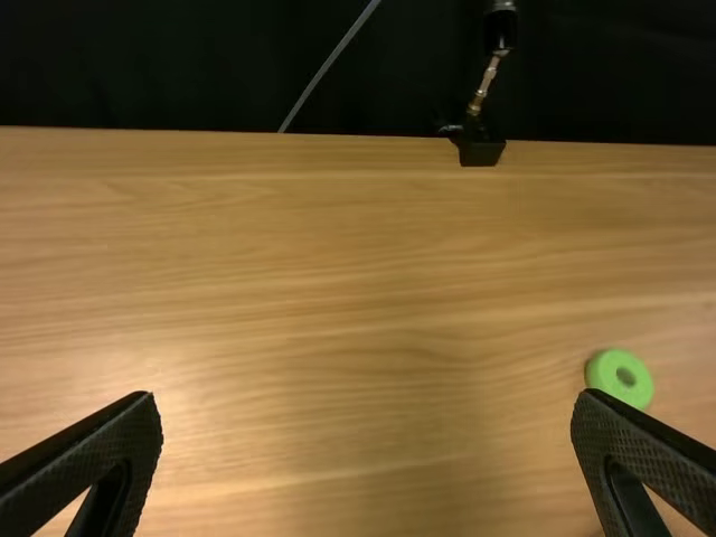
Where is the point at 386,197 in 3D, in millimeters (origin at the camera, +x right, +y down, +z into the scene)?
(26, -72, 455)

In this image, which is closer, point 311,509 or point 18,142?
point 311,509

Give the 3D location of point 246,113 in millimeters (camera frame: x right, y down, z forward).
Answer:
(-143, -190, 541)

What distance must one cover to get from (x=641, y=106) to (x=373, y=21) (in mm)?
465

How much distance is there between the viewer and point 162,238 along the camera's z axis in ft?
1.26

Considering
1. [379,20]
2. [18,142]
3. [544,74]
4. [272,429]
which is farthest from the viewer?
[544,74]

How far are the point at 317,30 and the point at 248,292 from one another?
317 mm

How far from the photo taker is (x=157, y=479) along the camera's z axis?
0.919ft

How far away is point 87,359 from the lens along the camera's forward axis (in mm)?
315

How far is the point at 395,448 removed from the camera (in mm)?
316

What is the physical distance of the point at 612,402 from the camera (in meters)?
0.07

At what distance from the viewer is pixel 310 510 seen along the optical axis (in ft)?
0.94

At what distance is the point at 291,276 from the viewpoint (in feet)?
1.26

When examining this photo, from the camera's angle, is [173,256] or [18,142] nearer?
[173,256]

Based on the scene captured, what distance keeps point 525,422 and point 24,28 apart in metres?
0.59

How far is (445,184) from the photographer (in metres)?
0.48

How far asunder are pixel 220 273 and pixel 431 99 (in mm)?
375

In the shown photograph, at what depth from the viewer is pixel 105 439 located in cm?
6.8

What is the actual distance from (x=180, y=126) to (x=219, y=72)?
0.09m

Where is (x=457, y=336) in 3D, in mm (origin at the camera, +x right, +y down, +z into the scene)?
(82, 60, 377)

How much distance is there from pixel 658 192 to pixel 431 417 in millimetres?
430

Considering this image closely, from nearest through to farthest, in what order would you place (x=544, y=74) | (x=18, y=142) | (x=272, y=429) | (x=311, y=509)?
1. (x=311, y=509)
2. (x=272, y=429)
3. (x=18, y=142)
4. (x=544, y=74)

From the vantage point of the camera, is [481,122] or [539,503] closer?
[539,503]
